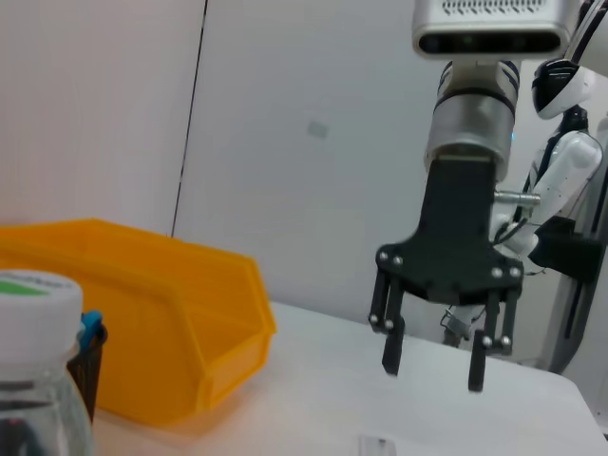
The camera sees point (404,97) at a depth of 0.799 m.
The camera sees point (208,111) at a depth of 0.866 m.
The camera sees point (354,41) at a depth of 0.806 m.
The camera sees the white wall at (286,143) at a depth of 0.844 m.
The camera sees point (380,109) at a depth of 0.808 m.
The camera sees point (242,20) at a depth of 0.839 m.
